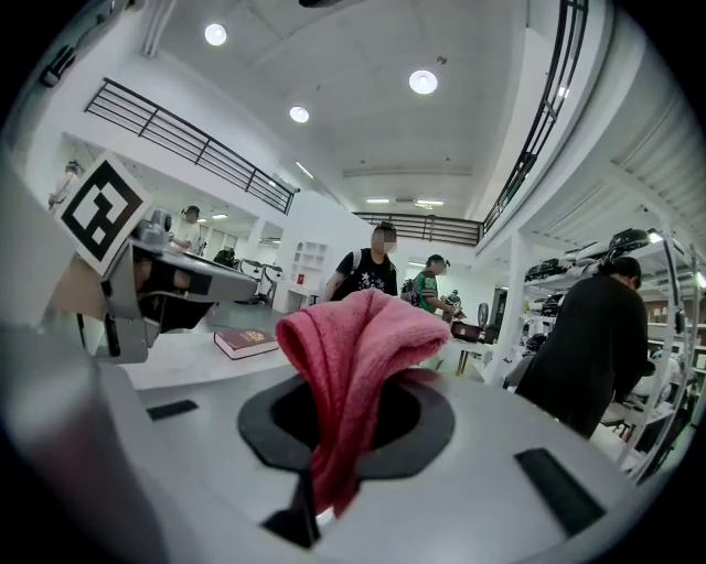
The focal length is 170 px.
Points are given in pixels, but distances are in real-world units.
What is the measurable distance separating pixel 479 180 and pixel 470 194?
709 millimetres

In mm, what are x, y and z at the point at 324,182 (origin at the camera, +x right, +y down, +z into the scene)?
(-1014, -3437, 5660)

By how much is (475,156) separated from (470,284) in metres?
3.712

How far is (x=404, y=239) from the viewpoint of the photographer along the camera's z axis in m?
4.881

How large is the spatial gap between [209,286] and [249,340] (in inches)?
24.30

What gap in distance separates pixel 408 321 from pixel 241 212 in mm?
5052

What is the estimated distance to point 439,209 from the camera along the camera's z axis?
5384 mm

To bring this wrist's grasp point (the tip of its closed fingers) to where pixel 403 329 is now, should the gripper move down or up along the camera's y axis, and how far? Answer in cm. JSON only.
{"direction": "up", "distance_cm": 2.7}

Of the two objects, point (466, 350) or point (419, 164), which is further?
point (419, 164)

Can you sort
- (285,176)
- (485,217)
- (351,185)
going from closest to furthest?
(485,217) → (285,176) → (351,185)

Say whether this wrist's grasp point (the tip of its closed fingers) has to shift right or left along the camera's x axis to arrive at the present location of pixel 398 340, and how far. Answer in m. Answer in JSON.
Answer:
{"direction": "right", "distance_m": 0.028}

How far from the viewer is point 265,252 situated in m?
4.755

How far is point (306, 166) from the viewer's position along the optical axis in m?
5.028

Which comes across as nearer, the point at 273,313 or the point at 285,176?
the point at 273,313

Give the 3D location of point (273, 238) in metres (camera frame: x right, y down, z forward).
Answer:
(-2.502, -1.159, 4.914)

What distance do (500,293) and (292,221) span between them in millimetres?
6398

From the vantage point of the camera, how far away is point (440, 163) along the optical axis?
4372 millimetres

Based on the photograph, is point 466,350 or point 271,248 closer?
point 466,350

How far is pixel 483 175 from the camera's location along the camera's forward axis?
368.0 centimetres

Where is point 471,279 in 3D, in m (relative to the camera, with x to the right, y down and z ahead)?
(3.331, 0.116, 4.084)

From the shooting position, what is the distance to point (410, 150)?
4.211 meters

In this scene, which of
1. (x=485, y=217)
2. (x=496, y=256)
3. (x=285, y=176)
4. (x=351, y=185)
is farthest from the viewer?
(x=351, y=185)

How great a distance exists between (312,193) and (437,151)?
3.959 m

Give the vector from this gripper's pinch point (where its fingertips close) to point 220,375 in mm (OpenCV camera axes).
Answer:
(-407, 261, 288)

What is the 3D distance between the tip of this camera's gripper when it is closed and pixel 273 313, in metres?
3.900

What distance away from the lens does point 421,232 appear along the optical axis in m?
4.747

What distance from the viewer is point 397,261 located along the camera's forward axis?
3957 mm
